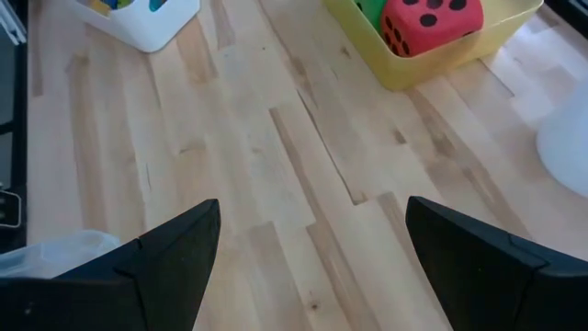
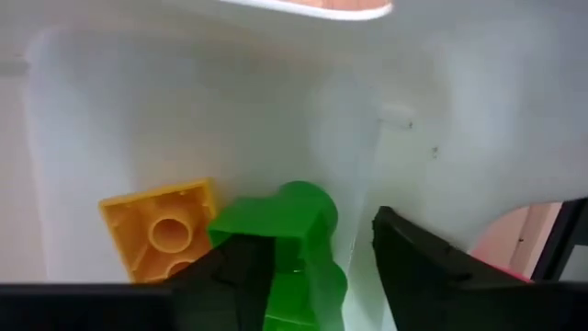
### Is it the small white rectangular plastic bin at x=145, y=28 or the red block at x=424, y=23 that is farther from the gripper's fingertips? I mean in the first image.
The small white rectangular plastic bin

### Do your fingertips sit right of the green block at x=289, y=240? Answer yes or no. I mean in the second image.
Yes

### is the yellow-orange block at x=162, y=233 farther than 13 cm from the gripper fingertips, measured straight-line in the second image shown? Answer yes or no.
No

